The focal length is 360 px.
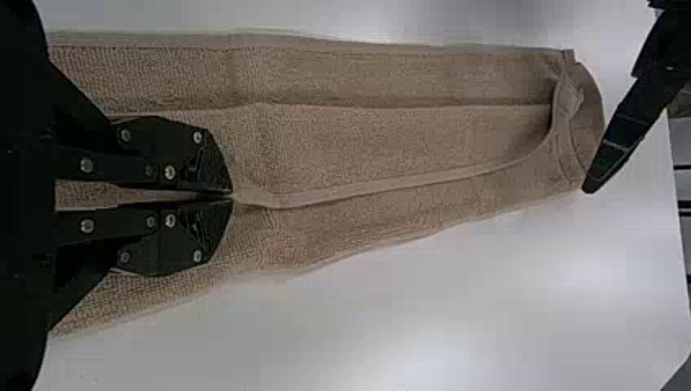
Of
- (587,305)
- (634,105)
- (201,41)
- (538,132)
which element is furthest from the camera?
(587,305)

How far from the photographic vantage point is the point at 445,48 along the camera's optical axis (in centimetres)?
32.5

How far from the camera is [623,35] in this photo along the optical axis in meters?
0.511

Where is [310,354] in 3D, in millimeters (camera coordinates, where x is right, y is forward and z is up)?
(-29, 252, -115)

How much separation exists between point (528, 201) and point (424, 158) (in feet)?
0.462

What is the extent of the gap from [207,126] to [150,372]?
14.7 cm

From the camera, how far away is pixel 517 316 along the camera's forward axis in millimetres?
371

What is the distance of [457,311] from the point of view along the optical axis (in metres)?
0.327

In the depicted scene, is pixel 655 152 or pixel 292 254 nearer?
pixel 292 254

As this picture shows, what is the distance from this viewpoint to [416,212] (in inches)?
11.37

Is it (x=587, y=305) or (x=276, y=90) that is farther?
(x=587, y=305)

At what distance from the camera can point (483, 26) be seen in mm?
360

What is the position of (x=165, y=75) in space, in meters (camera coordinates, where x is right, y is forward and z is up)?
(-0.109, 0.207, 0.070)

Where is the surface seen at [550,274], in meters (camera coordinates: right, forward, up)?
(0.228, 0.403, -0.092)

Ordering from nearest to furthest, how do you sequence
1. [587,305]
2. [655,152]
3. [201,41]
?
[201,41]
[587,305]
[655,152]

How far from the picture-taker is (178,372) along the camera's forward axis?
0.209 m

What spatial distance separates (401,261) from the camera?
296 mm

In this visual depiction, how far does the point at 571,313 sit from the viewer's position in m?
0.421

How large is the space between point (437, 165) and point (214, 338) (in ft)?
0.706

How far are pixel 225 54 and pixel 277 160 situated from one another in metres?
0.076

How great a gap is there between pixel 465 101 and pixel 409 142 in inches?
3.25

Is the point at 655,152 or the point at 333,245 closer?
the point at 333,245

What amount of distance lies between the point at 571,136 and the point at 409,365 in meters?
0.310
